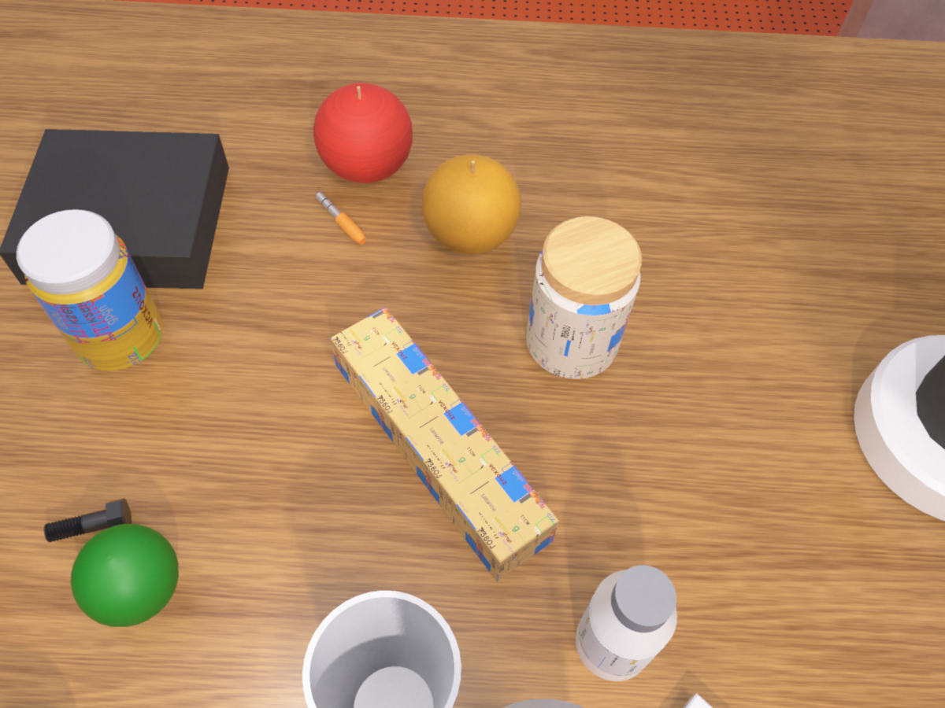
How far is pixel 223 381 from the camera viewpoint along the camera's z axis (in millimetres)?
586

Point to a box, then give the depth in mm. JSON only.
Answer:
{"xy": [132, 194], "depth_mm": 621}

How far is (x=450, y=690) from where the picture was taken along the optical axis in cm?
39.4

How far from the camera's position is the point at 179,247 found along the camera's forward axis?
59.7 centimetres

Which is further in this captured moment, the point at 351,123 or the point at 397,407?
the point at 351,123

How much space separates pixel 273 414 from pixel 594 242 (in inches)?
9.40

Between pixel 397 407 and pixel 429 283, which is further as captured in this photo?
pixel 429 283

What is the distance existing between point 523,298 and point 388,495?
0.588ft

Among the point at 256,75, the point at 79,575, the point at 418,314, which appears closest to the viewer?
the point at 79,575

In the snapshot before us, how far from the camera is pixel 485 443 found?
0.526m

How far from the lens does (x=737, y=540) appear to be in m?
0.537

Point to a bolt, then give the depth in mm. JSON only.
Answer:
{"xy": [90, 521], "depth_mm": 516}

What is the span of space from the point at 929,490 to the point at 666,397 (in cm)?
16.9

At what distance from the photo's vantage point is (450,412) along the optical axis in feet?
1.758

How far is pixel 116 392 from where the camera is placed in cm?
58.0

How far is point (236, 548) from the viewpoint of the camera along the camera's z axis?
525 mm

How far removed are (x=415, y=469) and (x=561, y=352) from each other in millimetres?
122

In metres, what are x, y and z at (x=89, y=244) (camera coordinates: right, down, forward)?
(-0.229, -0.066, 0.514)

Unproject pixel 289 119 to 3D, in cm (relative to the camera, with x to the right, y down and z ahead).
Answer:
(-15.3, -19.7, 72.0)
